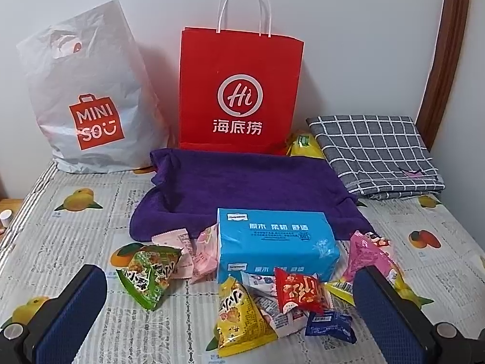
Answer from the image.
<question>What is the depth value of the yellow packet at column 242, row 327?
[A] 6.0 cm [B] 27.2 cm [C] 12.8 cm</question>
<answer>[B]</answer>
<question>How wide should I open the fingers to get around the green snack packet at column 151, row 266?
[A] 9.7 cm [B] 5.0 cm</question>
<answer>[B]</answer>
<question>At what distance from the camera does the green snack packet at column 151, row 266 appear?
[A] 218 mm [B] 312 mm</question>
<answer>[B]</answer>
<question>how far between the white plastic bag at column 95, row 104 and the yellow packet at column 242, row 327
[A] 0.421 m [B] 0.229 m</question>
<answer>[A]</answer>
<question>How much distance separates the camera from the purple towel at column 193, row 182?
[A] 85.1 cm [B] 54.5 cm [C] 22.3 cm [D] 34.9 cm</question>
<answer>[B]</answer>
